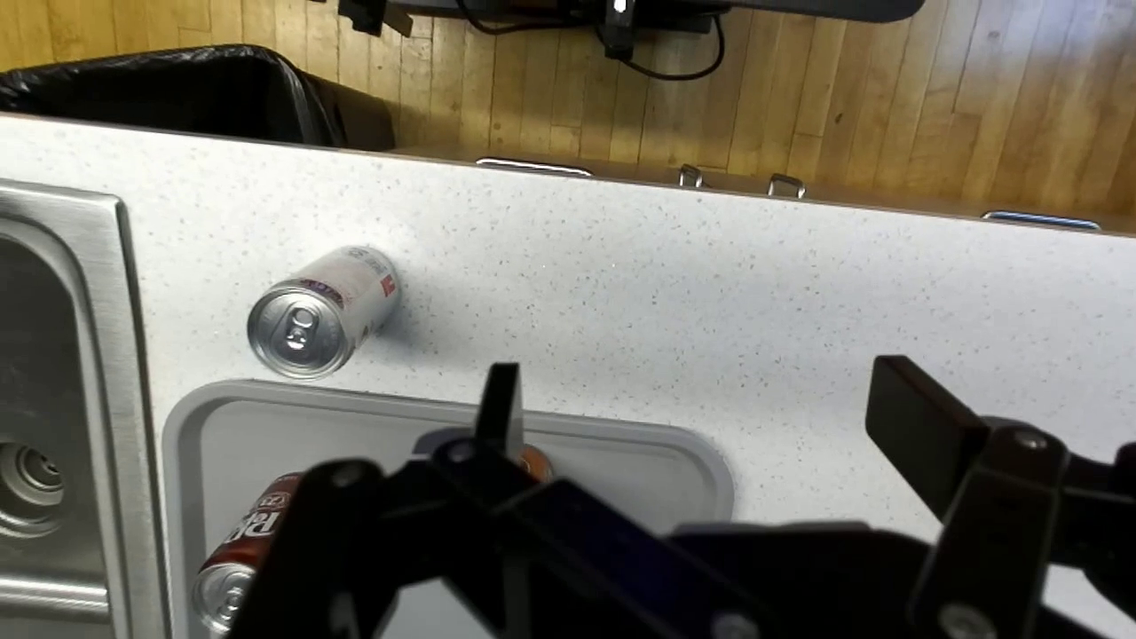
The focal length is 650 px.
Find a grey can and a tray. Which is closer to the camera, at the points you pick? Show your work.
Grey can: at (321, 309), depth ≈ 34.6 cm
Tray: at (250, 431), depth ≈ 47.7 cm
Depths: 34.6 < 47.7
Closer: grey can
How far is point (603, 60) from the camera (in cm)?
116.8
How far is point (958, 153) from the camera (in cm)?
120.7
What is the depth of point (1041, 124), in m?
1.19
